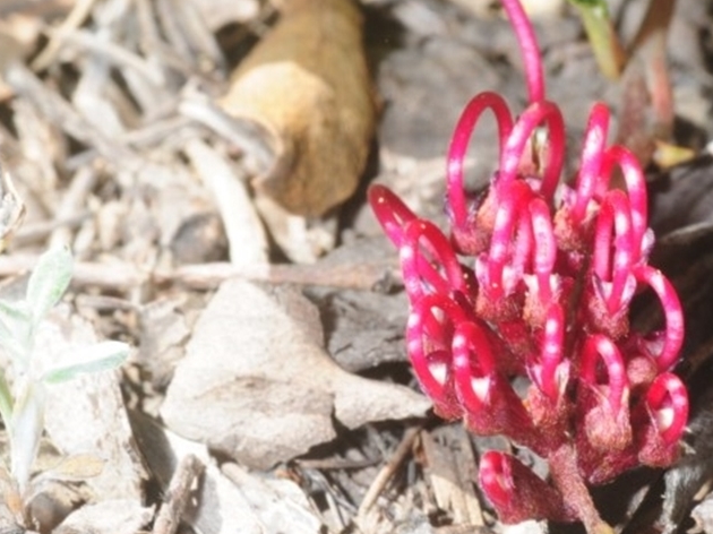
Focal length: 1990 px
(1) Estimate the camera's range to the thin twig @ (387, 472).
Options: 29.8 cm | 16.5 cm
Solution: 16.5 cm
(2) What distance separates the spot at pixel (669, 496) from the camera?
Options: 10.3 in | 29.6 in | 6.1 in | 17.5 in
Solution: 6.1 in
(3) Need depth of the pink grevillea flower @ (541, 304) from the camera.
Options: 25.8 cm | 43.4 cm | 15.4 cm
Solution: 15.4 cm
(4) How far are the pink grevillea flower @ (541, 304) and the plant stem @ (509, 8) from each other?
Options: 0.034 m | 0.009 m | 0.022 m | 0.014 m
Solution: 0.034 m
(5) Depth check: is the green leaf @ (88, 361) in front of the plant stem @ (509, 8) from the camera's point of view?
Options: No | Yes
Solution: Yes
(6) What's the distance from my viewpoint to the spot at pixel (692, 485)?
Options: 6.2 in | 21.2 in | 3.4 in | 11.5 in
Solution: 6.2 in
